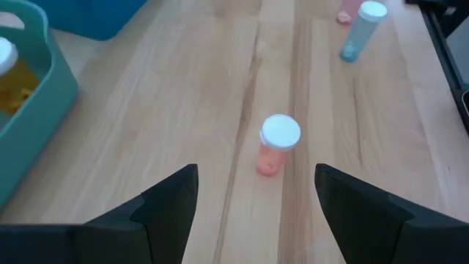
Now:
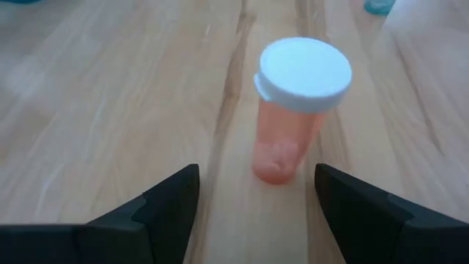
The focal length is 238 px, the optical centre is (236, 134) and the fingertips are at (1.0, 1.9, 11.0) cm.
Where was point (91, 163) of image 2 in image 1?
[167, 160]
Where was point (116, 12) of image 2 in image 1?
[167, 51]
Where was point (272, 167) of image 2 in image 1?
[266, 168]
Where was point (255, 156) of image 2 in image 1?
[257, 161]
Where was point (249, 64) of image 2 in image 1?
[257, 97]
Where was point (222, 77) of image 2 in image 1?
[239, 107]
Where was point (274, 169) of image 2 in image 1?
[267, 169]
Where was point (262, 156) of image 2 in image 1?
[261, 162]
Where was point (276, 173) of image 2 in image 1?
[268, 171]
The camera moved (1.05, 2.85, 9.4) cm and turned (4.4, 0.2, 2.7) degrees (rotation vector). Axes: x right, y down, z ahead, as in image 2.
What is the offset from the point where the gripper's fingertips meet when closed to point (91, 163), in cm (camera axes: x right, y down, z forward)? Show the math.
In image 1: (167, 160)
Lens distortion: small
Corrected for the turn = (167, 160) rotated by (-4.4, -0.2, -2.7) degrees = (167, 182)
Disparity in x = 167 - 91 = 76 px
Pixels from centre = 167 - 236 = -69 px
Depth = (focal length * move right - pixels from centre * move ahead) / disparity = (238 * 1.05 - (-69) * 9.4) / 76 = (249.9 - (-648.6)) / 76 = 898.5 / 76 = 11.8 cm
Right of the camera = (x - centre x) * depth / focal length = (91 - 236) * 11.8 / 238 = -7.2 cm
Down from the camera = (y - centre y) * depth / focal length = (163 - 134) * 11.8 / 238 = 1.4 cm
Offset = (right, down, depth) - fingertips = (-7.2, 1.4, 11.8) - (1.0, 1.9, 11.0) = (-8.2, -0.5, 0.8) cm
Would the fingertips close on that exact spot? no
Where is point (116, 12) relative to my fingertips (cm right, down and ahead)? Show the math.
In image 1: (167, 51)
Lens distortion: small
Corrected for the turn = (167, 51) rotated by (-4.4, -0.2, -2.7) degrees = (164, 74)
Disparity in y = 74 - 12 = 62 px
Pixels from centre = 74 - 134 = -60 px
Depth = (focal length * move down - pixels from centre * move ahead) / disparity = (238 * 2.85 - (-60) * 9.4) / 62 = (678.3 - (-564)) / 62 = 1242.3 / 62 = 20.0 cm
Right of the camera = (x - centre x) * depth / focal length = (116 - 236) * 20.0 / 238 = -10.1 cm
Down from the camera = (y - centre y) * depth / focal length = (12 - 134) * 20.0 / 238 = -10.3 cm
Offset = (right, down, depth) - fingertips = (-10.1, -10.3, 20.0) - (1.0, 1.9, 11.0) = (-11.1, -12.2, 9.0) cm
Would the fingertips close on that exact spot? no
